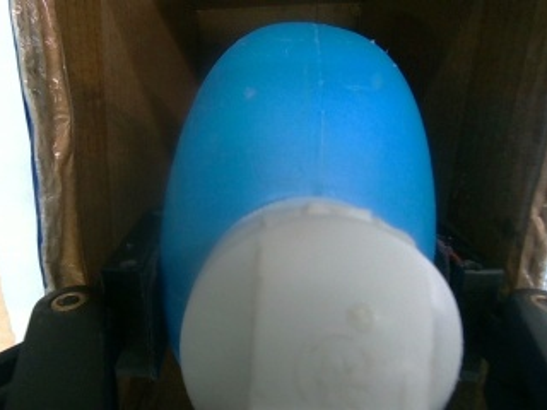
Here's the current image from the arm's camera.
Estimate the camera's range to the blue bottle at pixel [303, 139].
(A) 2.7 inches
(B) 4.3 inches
A
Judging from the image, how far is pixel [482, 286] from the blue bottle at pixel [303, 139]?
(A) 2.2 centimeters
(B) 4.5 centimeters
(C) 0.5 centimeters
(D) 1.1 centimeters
B
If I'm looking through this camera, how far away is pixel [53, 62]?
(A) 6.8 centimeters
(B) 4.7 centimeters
A
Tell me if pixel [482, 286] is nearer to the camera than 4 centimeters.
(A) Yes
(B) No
B
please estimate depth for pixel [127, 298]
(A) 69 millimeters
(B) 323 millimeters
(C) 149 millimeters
A
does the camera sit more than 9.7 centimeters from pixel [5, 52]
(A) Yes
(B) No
A
